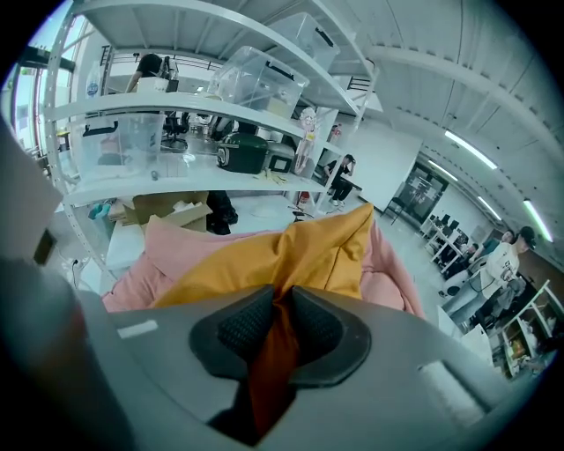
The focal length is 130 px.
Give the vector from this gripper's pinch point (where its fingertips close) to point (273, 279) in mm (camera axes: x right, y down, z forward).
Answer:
(0, -1, 6)

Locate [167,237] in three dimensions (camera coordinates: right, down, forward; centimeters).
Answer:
(-35.9, 5.5, 35.0)

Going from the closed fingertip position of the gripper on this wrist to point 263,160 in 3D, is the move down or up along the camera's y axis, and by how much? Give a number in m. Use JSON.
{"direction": "up", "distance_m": 0.484}

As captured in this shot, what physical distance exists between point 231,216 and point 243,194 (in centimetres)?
53.0

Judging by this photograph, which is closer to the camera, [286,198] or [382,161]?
[286,198]

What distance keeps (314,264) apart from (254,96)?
2.598 feet

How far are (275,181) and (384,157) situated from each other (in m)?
4.846

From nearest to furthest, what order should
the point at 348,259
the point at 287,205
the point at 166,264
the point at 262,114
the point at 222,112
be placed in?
the point at 348,259 < the point at 166,264 < the point at 222,112 < the point at 262,114 < the point at 287,205

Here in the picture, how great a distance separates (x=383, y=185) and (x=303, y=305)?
5.391m

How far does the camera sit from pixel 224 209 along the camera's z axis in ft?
3.453

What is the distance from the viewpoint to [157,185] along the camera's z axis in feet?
1.538

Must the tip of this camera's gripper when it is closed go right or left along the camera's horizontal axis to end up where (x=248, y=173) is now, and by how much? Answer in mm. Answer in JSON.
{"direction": "left", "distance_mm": 227}

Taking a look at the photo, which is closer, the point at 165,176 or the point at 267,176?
the point at 165,176

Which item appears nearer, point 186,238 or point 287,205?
point 186,238

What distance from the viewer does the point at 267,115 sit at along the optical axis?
1.929ft

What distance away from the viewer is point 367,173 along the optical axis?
4196 mm

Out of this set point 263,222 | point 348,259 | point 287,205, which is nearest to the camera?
point 348,259

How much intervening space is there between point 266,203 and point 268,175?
637 millimetres

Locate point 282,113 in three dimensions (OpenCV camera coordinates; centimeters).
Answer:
(0.7, -62.0, 65.9)

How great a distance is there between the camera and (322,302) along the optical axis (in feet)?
0.259

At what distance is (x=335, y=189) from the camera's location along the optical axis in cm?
303.3

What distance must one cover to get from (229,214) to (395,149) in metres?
5.360

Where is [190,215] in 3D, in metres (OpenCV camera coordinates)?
(-0.490, -0.026, 0.650)

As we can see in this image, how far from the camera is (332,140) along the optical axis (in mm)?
1188

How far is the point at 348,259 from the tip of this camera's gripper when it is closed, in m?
0.076

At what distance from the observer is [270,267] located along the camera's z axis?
112 millimetres

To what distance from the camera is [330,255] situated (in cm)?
11.8
